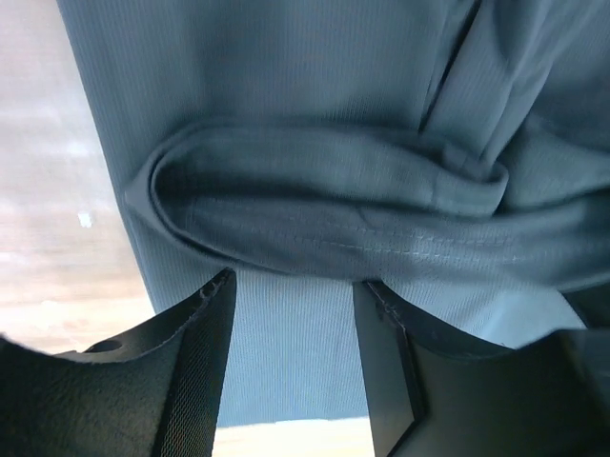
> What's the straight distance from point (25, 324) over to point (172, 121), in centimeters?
That's roughly 11.9 cm.
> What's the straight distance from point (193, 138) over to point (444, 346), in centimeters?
That's roughly 8.8 cm.
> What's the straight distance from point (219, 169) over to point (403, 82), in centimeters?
That's roughly 6.2 cm.
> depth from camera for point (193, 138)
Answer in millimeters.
It's about 112 mm away.
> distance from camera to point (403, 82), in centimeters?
Point (403, 82) sits about 11.0 cm away.
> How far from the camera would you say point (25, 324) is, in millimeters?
That's 160 mm.
